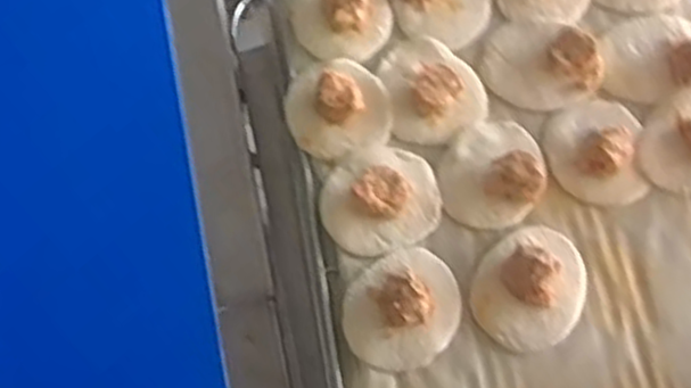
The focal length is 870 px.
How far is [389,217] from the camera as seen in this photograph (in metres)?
0.72

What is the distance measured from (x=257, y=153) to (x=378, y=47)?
0.15m

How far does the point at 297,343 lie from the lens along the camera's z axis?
745 mm

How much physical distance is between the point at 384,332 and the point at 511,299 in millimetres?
107

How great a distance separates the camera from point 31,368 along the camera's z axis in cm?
83.6

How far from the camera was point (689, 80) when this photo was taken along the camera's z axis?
0.78 meters

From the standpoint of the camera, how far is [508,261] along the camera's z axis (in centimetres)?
71.0

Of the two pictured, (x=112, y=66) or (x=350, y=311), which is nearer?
(x=350, y=311)

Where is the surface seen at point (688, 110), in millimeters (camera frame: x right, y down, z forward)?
(304, -74, 774)

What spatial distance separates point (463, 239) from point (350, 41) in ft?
0.68

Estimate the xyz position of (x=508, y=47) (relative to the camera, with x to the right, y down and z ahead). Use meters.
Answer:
(0.149, -0.135, 0.797)

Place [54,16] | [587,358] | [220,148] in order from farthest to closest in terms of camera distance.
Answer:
[54,16] > [220,148] > [587,358]

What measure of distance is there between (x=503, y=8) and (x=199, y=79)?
0.29 meters

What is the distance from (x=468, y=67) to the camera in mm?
784

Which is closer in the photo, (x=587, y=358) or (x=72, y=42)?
(x=587, y=358)

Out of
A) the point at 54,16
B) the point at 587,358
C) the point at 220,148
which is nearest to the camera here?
the point at 587,358

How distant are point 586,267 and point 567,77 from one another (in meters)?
0.17

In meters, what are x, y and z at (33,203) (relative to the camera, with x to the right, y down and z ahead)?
(-0.325, 0.010, 0.897)

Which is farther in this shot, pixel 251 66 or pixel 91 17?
pixel 91 17

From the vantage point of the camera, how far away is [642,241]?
0.74 metres

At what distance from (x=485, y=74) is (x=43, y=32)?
0.47m

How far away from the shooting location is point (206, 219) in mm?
758

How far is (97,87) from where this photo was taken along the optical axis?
948 mm
